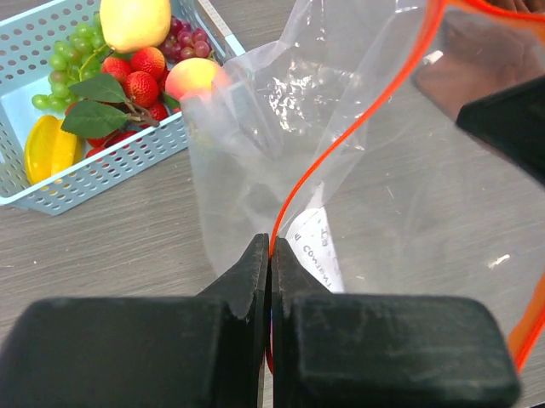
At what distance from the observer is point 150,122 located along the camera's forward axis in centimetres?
33.5

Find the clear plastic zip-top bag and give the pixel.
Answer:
(247, 144)

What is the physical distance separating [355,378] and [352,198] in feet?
1.296

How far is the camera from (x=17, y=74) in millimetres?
418

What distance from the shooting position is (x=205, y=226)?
397 mm

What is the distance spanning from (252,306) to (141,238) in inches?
13.69

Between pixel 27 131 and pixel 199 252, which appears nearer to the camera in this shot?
pixel 199 252

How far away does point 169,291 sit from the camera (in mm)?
372

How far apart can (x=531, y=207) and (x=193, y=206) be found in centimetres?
42.5

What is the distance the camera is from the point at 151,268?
1.243 feet

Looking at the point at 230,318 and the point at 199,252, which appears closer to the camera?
the point at 230,318

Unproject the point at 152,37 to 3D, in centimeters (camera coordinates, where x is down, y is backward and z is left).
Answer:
(-19.5, -38.4, 13.9)

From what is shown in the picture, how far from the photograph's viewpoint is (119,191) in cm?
40.3

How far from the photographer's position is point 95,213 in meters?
0.394

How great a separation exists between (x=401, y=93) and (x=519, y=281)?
28.1 cm

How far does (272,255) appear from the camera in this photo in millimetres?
119

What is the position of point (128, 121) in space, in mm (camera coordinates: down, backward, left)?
(-95, -374, 163)
